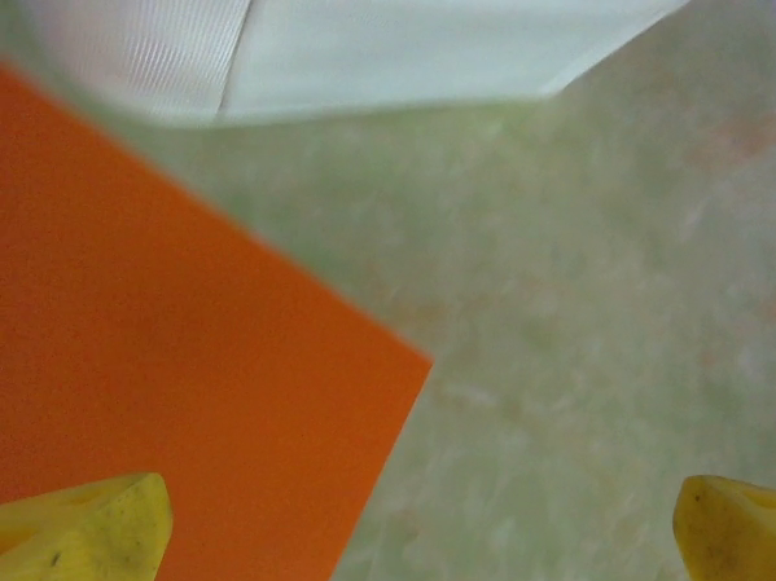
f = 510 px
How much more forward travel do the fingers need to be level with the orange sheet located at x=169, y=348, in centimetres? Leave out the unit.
7.0
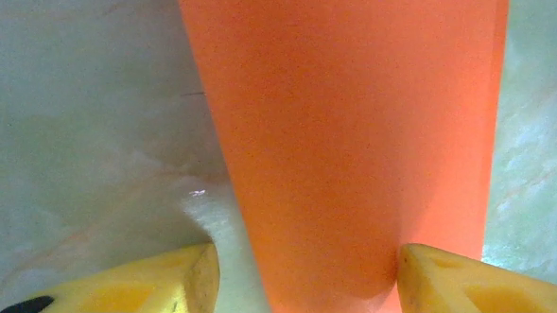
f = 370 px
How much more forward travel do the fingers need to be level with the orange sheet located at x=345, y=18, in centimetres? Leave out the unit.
1.6
